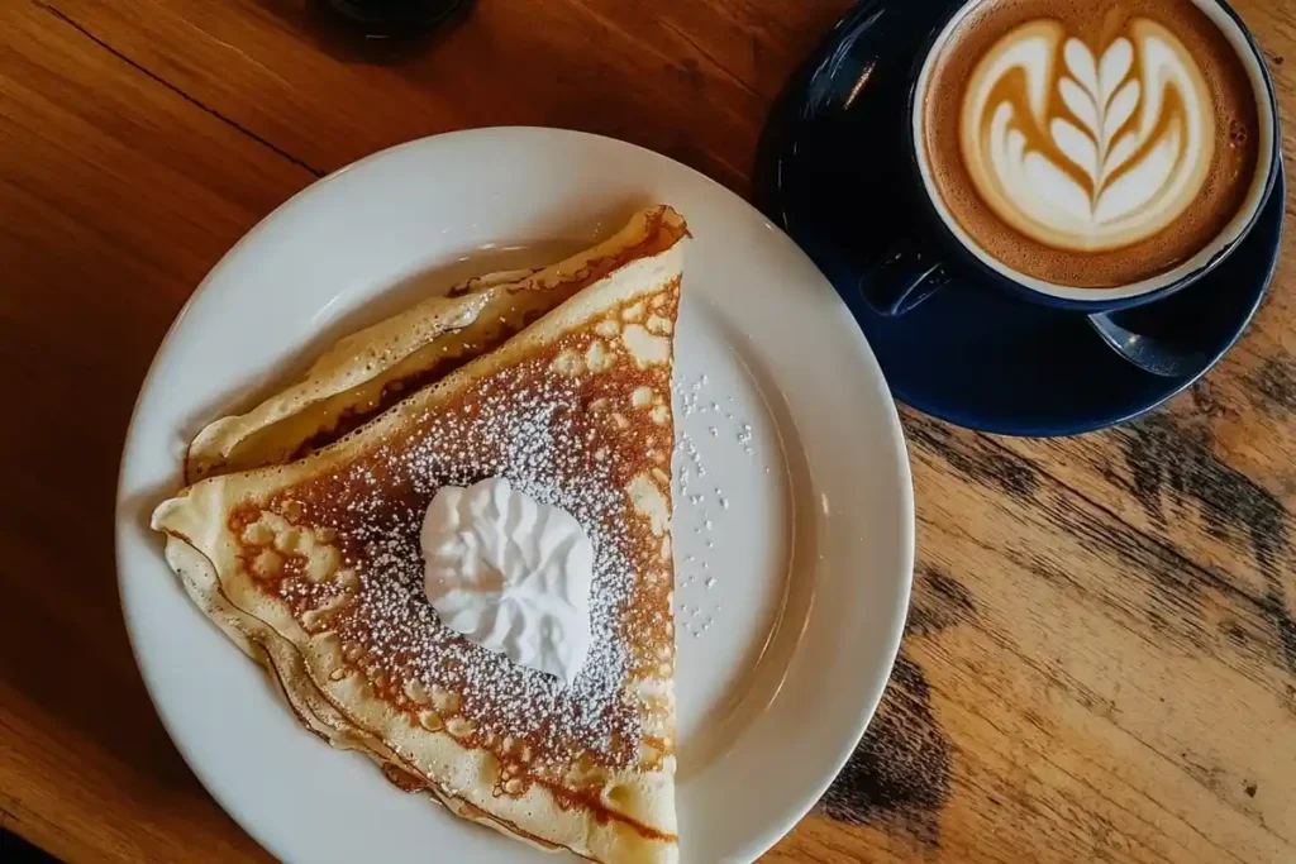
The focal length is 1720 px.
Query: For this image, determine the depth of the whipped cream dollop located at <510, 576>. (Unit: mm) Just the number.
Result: 489
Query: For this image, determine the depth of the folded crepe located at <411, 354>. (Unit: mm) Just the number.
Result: 523
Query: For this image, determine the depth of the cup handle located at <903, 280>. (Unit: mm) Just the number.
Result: 501
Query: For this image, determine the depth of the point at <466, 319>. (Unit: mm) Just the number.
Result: 515
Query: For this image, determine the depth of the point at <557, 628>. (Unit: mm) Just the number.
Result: 496
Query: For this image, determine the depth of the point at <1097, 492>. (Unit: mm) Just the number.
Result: 581
